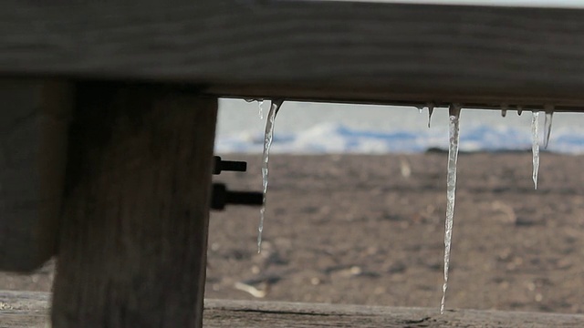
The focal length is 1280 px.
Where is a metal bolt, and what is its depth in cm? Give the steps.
Position in the image: (234, 197)
Edge pixels: (212, 196), (263, 199)
Apparent size = √((263 − 212)² + (199 − 196)²) = 51 px
True size ≈ 3.2 cm
Depth = focal length × true size ÷ apparent size = 1280 × 3.2 ÷ 51 = 80.3 cm
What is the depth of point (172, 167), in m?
0.605
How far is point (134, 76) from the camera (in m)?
0.528
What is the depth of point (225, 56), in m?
0.524
